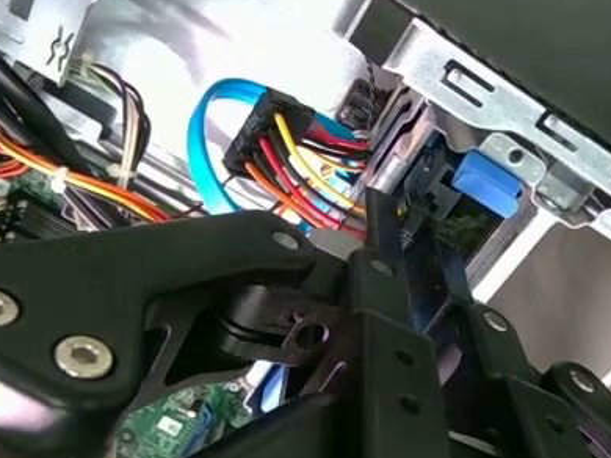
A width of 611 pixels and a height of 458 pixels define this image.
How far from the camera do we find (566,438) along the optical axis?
0.09 meters

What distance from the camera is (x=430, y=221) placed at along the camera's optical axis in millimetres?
163

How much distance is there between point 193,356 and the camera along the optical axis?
108 mm

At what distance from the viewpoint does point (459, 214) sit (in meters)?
0.16

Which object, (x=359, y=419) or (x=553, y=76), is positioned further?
(x=553, y=76)

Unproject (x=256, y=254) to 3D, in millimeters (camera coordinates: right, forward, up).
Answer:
(-8, 107, -5)

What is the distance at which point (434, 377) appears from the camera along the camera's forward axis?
0.291 feet

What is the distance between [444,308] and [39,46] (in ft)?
0.67

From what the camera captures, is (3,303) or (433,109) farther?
(433,109)

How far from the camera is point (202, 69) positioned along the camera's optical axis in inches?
12.27

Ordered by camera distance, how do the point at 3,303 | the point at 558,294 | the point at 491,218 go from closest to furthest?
the point at 3,303, the point at 491,218, the point at 558,294

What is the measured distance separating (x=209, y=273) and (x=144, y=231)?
0.01 metres

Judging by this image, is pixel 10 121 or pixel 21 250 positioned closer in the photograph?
pixel 21 250

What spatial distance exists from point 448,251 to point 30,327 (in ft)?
0.33

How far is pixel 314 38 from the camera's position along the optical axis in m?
0.30

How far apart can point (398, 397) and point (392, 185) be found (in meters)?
0.10

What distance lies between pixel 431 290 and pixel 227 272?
5.8 centimetres

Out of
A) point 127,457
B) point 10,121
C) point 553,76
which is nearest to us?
point 553,76

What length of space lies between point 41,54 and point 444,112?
0.572 feet

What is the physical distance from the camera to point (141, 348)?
0.08 m

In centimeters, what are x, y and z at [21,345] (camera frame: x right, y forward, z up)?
(-3.1, 6.9, -1.3)

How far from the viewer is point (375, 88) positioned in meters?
0.28

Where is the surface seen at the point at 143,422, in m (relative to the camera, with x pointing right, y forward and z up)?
(-0.101, 0.387, -0.121)
